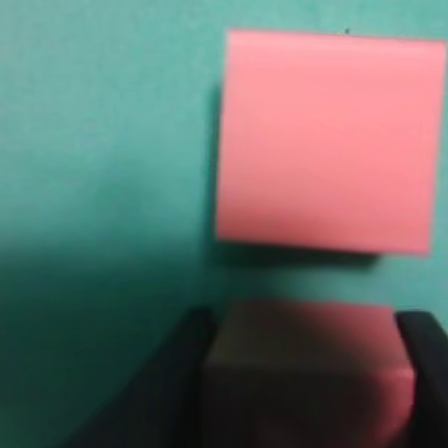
In this image, is the cube at pixel (330,117) narrower than 0.044 meters?
[a] Yes [b] No
=> [a] Yes
How far is the cube at pixel (330,117) from where the picture was taken?
[a] 0.093 meters [b] 0.204 meters
=> [a] 0.093 meters
